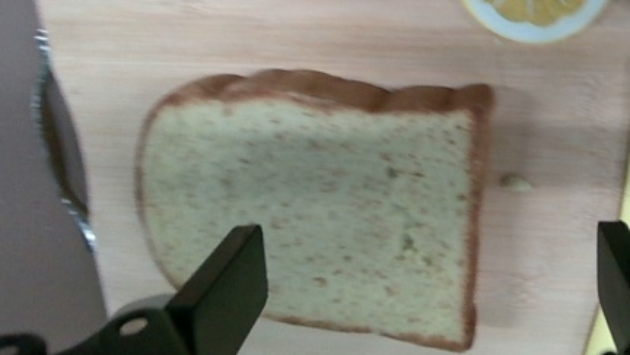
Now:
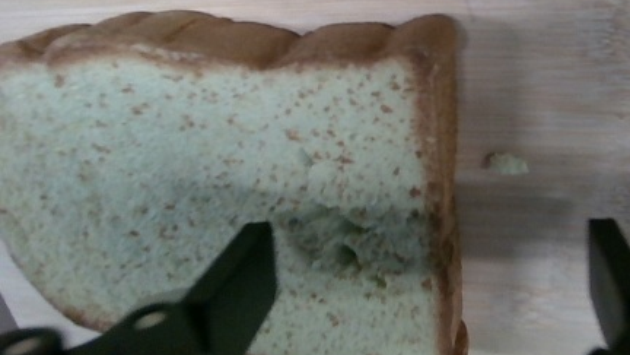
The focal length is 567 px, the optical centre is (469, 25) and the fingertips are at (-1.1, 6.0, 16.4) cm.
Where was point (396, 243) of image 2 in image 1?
[444, 233]
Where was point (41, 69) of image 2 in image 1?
[215, 104]
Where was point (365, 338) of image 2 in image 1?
[410, 305]
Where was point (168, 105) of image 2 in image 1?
[301, 133]
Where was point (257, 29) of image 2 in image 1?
[362, 86]
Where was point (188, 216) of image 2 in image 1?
[298, 212]
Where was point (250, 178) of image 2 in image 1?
[349, 185]
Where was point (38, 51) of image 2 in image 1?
[213, 92]
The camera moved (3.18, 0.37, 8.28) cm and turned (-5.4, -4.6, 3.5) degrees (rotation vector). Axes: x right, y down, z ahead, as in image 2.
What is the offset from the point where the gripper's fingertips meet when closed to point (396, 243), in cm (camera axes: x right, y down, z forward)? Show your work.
Match in image 1: (444, 233)
Lens distortion: small
With the camera's turn undone = (444, 233) rotated by (5.4, 4.6, -3.5) degrees = (500, 174)
Parallax in x = 500 − 396 = 104 px
Pixels from centre = 500 − 469 = 31 px
Depth = (focal length × move right − pixels from centre × move ahead) ÷ parallax = (567 × 3.18 − 31 × 8.28) ÷ 104 = (1803.06 − 256.68) ÷ 104 = 1546.38 ÷ 104 = 14.9 cm
Right of the camera = (x − centre x) × depth ÷ focal length = (396 − 469) × 14.9 ÷ 567 = -1.9 cm
Down from the camera = (y − centre y) × depth ÷ focal length = (243 − 25) × 14.9 ÷ 567 = 5.7 cm
From the fingertips = (right, down, depth) − fingertips = (-1.9, 5.7, 14.9) − (-1.1, 6.0, 16.4) = (-0.8, -0.3, -1.5) cm
Would closing now pinch that exact spot? yes
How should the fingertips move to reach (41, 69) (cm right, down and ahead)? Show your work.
Match in image 1: (215, 104)
Lens distortion: small
With the camera's turn undone = (215, 104) rotated by (5.4, 4.6, -3.5) degrees = (273, 62)
Parallax in x = 273 − 41 = 232 px
Pixels from centre = 273 − 469 = -196 px
Depth = (focal length × move right − pixels from centre × move ahead) ÷ parallax = (567 × 3.18 − (-196) × 8.28) ÷ 232 = (1803.06 − (-1622.88)) ÷ 232 = 3425.94 ÷ 232 = 14.8 cm
Right of the camera ≈ -11.4 cm
Down from the camera ≈ 1.1 cm
From the fingertips = (right, down, depth) − fingertips = (-11.4, 1.1, 14.8) − (-1.1, 6.0, 16.4) = (-10.3, -4.9, -1.6) cm
Would closing now pinch that exact spot? no
